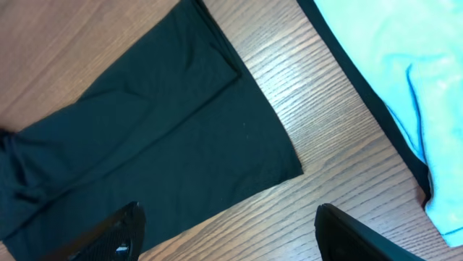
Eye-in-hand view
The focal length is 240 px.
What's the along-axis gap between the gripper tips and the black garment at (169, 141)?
roughly 24.1 cm
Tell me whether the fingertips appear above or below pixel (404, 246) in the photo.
above
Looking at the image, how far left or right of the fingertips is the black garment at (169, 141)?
left: 9.1 cm
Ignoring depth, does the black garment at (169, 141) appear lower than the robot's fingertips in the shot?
no
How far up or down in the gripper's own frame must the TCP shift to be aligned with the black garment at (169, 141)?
down: 9.1 cm
